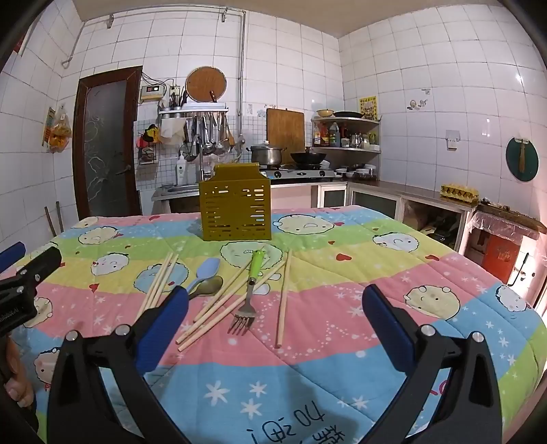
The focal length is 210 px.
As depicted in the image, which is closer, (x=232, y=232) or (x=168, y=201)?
(x=232, y=232)

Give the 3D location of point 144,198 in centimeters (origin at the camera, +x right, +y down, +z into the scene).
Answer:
(-109.9, -22.2, 154.3)

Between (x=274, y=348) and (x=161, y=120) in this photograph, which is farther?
(x=161, y=120)

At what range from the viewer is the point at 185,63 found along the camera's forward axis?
1.345 metres

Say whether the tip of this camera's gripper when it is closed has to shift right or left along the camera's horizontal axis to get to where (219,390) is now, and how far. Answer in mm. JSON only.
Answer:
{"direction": "left", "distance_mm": 45}

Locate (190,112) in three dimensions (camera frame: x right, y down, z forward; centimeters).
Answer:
(-68.9, -92.0, 146.7)

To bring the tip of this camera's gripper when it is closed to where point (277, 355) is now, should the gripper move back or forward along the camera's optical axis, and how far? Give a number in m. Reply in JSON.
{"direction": "forward", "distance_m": 0.040}

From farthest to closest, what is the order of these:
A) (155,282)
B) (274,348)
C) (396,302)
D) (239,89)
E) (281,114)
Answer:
(281,114) → (239,89) → (155,282) → (396,302) → (274,348)

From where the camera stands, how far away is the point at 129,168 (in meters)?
1.418

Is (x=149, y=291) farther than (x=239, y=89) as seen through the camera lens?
No

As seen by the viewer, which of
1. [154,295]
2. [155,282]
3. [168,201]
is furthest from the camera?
[168,201]

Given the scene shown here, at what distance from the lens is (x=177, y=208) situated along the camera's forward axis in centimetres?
126.9

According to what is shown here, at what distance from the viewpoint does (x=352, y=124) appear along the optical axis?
1987mm

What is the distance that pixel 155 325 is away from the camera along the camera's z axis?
67 millimetres

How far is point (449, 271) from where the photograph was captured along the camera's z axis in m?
0.248

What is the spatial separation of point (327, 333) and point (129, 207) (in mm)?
1860

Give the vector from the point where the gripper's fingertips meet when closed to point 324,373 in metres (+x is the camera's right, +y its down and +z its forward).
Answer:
(0.042, 0.092, 0.015)

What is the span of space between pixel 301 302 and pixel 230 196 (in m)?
0.269

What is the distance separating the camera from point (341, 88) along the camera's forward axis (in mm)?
2160

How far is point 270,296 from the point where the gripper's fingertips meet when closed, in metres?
0.143

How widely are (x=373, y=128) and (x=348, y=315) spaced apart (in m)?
2.274

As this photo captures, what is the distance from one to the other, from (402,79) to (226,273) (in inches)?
92.42

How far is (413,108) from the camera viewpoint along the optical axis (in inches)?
57.49

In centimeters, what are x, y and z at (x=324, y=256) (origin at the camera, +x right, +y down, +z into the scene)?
(8.9, 5.6, 35.9)

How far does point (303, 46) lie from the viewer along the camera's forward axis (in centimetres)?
177.6

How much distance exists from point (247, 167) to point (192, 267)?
273mm

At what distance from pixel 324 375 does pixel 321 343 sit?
4.0 centimetres
